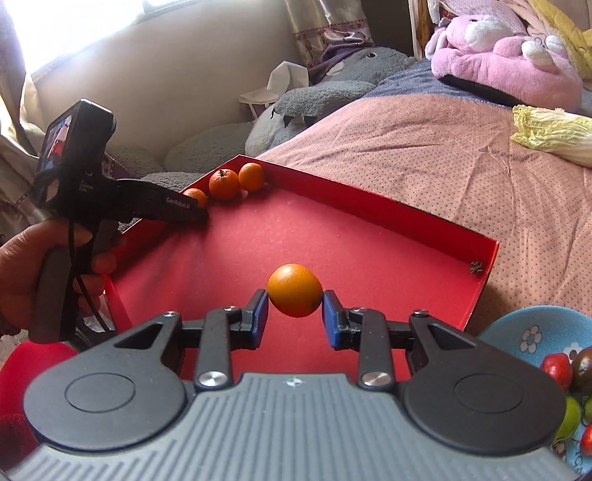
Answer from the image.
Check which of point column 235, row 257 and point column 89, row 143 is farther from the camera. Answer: point column 235, row 257
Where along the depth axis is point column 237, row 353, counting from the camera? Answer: 19.2 centimeters
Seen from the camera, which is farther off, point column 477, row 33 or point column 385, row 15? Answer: point column 385, row 15
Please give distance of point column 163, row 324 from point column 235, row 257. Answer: 19.0 centimeters
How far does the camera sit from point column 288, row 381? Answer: 5.3 centimeters
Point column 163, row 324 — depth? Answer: 7.9 centimeters
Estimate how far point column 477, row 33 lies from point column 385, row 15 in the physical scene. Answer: 101.2 centimeters
